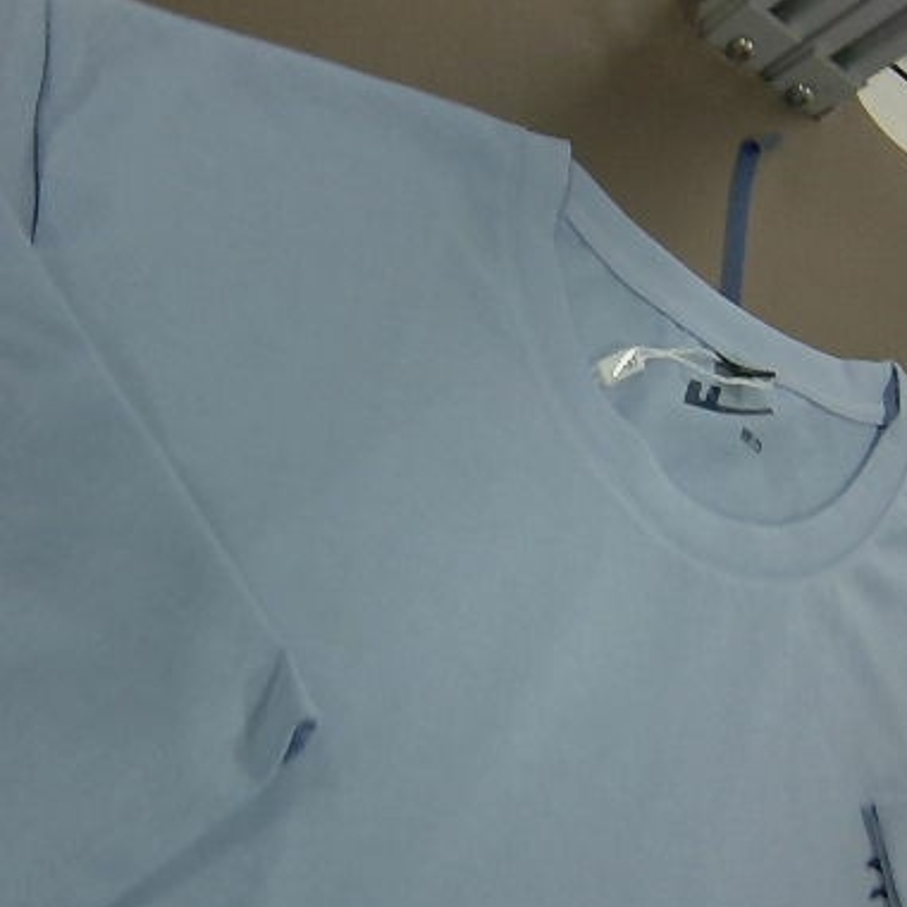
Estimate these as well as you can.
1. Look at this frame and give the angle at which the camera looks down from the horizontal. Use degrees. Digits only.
50
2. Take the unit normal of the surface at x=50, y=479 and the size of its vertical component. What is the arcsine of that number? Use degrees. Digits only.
89
